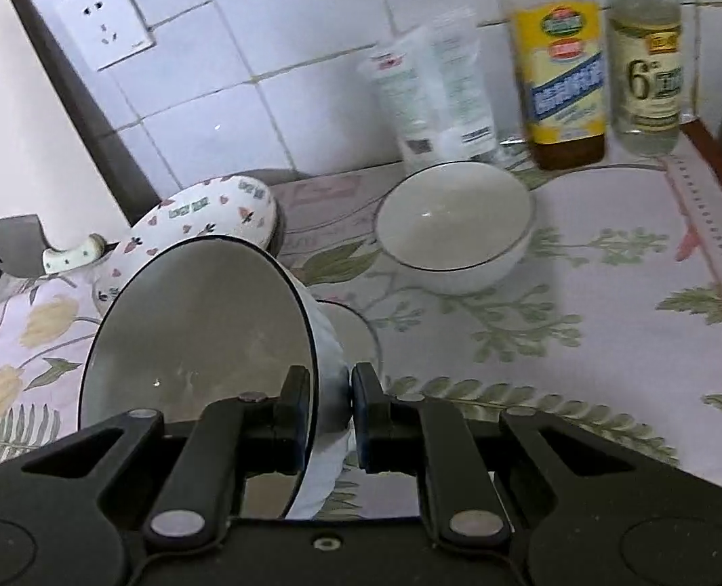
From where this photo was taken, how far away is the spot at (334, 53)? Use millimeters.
447mm.

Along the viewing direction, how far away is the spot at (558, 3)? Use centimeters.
33.0cm.

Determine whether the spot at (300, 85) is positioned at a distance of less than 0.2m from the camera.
No.

